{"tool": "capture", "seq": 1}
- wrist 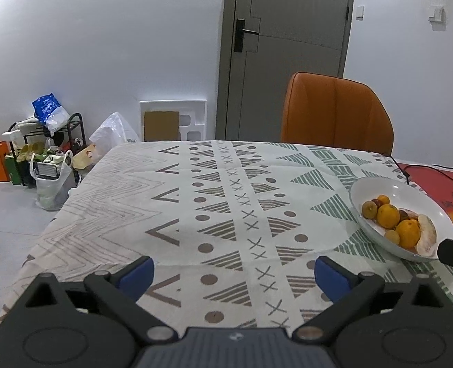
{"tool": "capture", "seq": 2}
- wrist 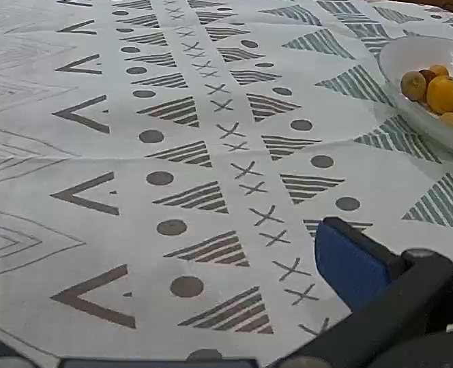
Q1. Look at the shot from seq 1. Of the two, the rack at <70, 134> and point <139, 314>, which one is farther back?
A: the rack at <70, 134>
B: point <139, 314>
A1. A

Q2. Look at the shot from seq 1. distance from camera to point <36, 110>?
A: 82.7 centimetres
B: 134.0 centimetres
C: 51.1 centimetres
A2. B

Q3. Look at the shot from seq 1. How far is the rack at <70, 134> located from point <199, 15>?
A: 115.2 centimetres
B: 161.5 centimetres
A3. A

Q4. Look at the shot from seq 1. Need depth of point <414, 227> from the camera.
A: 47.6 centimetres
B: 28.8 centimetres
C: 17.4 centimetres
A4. B

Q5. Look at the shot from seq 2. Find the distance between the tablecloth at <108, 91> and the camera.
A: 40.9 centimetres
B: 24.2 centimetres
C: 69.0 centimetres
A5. A

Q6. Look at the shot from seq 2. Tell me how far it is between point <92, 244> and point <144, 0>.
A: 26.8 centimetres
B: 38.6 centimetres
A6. B

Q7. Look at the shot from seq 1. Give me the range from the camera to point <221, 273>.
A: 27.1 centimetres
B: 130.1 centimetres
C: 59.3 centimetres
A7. A

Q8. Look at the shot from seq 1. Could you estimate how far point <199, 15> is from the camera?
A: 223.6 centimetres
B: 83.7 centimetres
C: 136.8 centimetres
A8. C

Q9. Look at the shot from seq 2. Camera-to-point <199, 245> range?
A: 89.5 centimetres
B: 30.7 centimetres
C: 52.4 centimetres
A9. B

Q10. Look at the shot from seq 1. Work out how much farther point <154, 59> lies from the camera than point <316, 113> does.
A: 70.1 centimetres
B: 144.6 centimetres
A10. A

